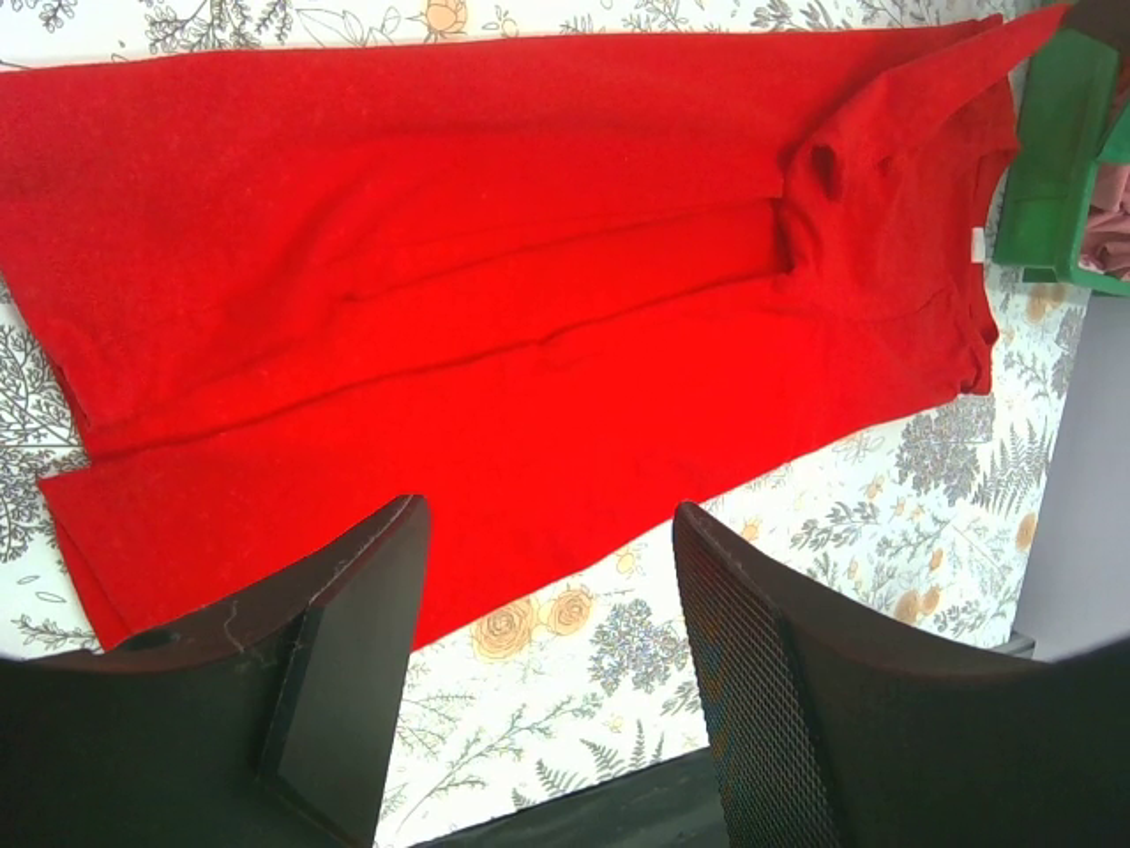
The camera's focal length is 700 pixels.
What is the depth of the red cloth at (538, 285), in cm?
32.6
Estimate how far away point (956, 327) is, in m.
0.517
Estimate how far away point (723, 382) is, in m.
0.395
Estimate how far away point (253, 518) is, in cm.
26.6
